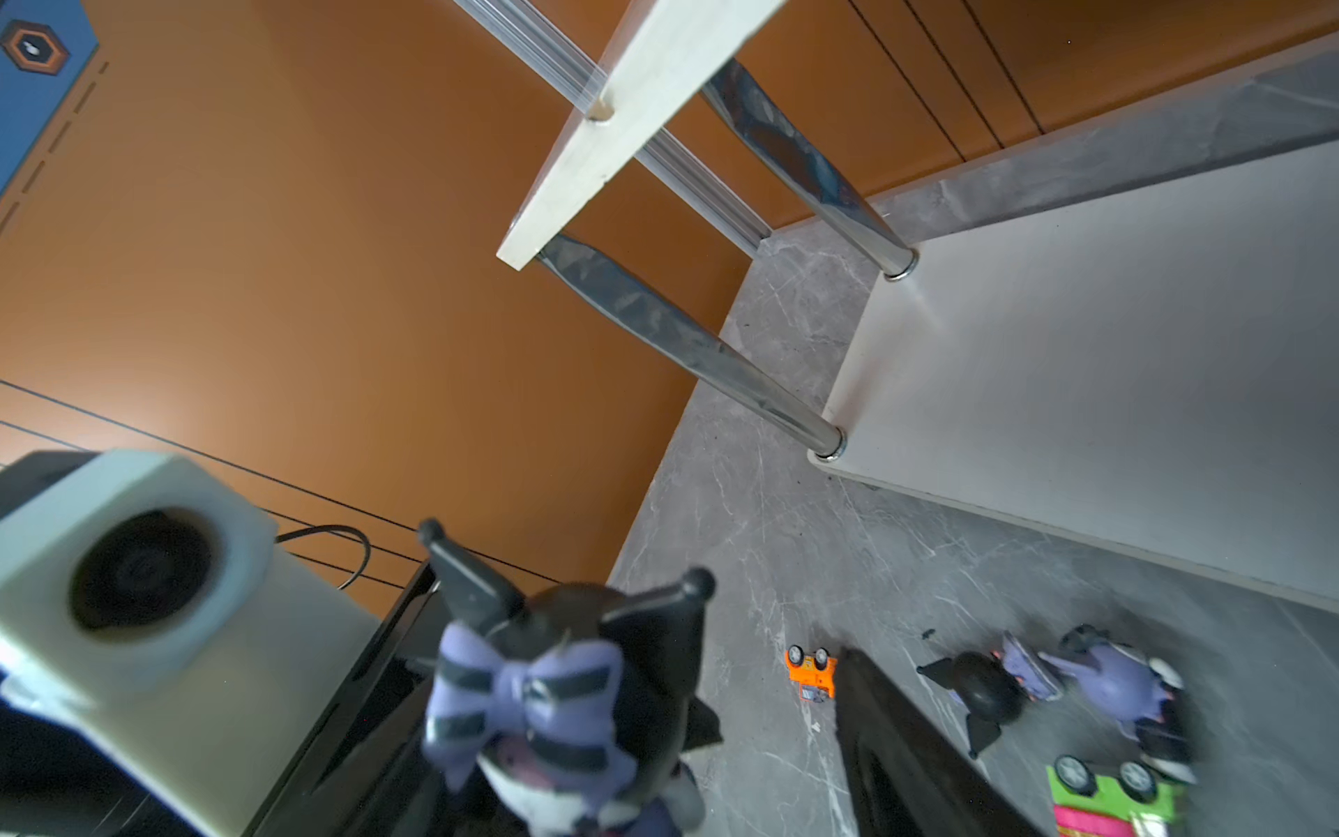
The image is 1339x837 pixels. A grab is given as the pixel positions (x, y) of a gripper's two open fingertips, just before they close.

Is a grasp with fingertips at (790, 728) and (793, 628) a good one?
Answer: No

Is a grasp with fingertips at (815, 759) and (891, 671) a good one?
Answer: No

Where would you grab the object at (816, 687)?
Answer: [[817, 721], [829, 638]]

